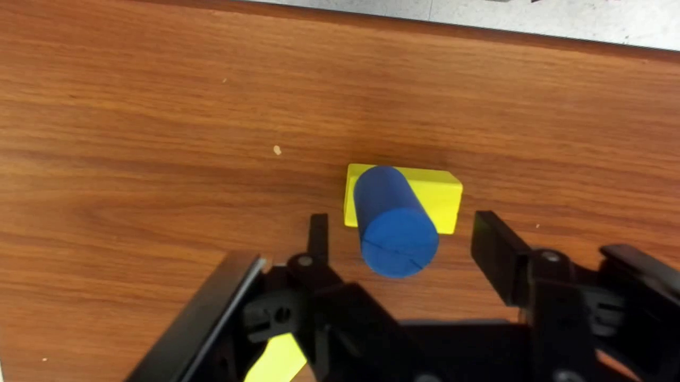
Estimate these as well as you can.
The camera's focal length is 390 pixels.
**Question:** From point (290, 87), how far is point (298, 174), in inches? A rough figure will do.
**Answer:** Around 2 in.

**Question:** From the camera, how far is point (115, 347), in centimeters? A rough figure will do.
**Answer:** Around 28 cm.

